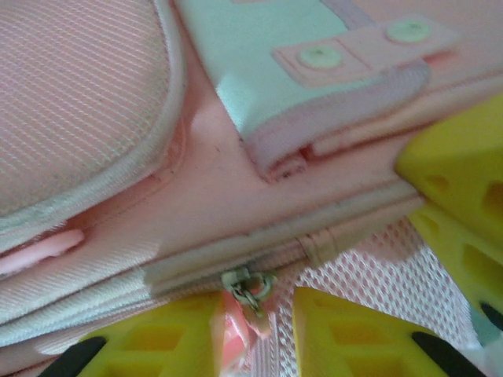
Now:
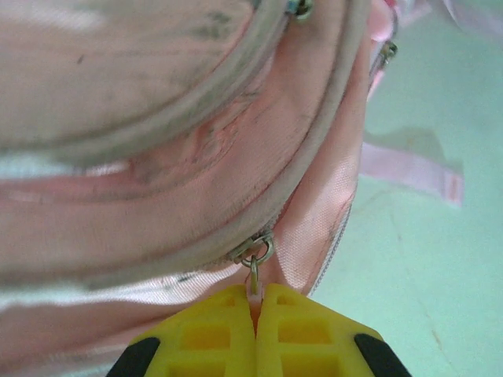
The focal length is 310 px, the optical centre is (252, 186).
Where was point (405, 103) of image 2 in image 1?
hidden
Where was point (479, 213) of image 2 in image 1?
out of view
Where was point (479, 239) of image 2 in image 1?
out of view
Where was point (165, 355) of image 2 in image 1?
on the gripper
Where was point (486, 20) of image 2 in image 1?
out of view
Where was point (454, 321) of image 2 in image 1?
out of view
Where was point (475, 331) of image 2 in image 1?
out of view
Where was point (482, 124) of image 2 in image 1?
out of view
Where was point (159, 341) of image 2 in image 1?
on the gripper
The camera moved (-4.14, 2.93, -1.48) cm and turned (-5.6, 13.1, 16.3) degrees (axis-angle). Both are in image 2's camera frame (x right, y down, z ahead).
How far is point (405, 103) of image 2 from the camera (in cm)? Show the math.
Match in image 1: hidden, so can't triangulate
Depth by eye ≈ 24.6 cm
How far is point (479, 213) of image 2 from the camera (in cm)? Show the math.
Match in image 1: out of view, so can't triangulate
Depth by eye ≈ 24.8 cm
